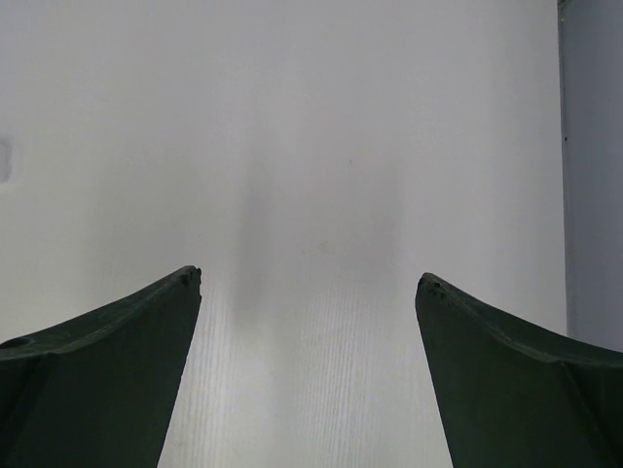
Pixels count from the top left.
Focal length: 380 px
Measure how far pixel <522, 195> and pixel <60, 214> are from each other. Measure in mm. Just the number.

465

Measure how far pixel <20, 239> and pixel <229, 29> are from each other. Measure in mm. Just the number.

286

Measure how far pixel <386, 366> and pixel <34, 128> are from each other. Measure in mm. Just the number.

403

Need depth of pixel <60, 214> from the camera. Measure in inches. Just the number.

13.6

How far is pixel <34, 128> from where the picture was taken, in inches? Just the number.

14.0

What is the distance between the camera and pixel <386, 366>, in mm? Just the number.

364

